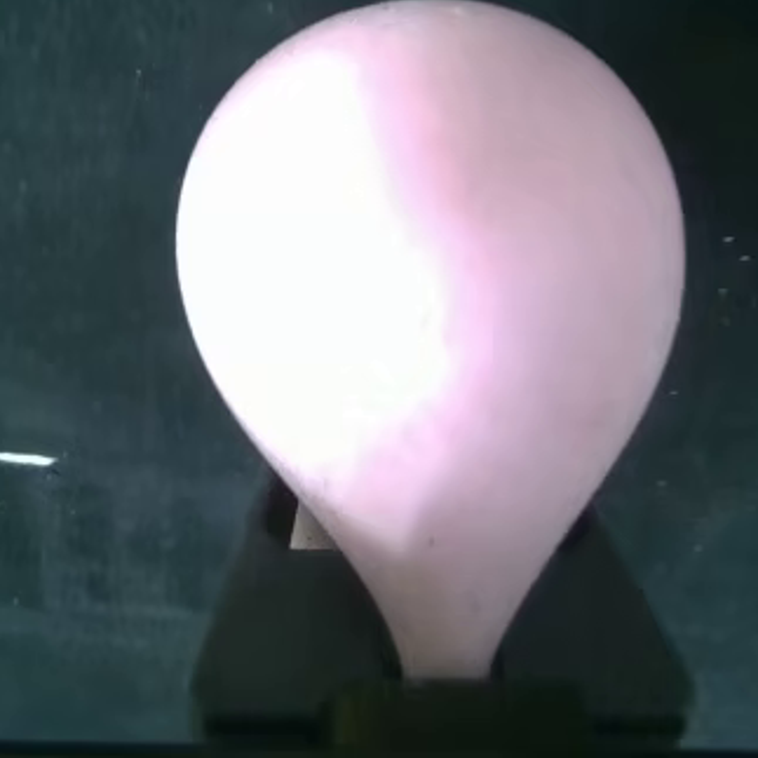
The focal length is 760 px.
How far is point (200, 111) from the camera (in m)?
0.10
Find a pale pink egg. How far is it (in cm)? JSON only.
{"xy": [430, 287], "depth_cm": 7.3}
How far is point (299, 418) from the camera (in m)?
0.08
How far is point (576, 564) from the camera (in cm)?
8.3
